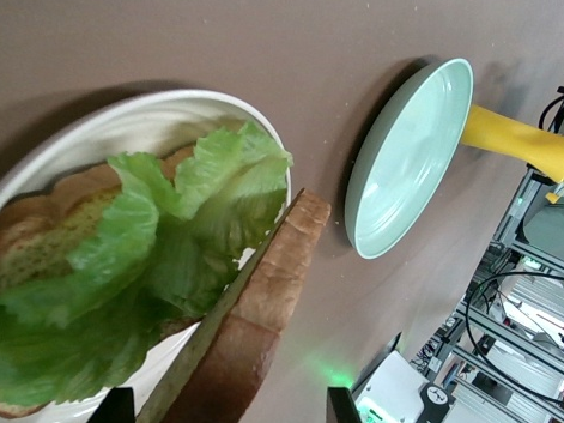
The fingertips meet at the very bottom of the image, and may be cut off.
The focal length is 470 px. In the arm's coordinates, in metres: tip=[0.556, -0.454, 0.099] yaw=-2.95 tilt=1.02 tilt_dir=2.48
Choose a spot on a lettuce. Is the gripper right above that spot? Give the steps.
Lettuce: pixel (137, 281)
Where the gripper would land: (115, 301)
Offset right in the image ≈ 0.013 m
Offset up in the image ≈ -0.001 m
Image right, in the arm's axes = (cos(yaw), sin(yaw)) = (cos(-2.95), sin(-2.95)) = (-0.982, -0.190)
Image up, in the arm's axes = (-sin(yaw), cos(yaw)) = (0.190, -0.982)
Move = offset right × image right + offset up × image up = 0.013 × (-0.982, -0.190) + (-0.001) × (0.190, -0.982) = (-0.013, -0.001) m
Target = tip + move = (0.556, -0.454) + (-0.013, -0.001) = (0.543, -0.455) m
Length of the move = √((-0.013)² + (-0.001)²) = 0.013 m
Lined up (within 0.02 m)? 0.013 < 0.02, so yes
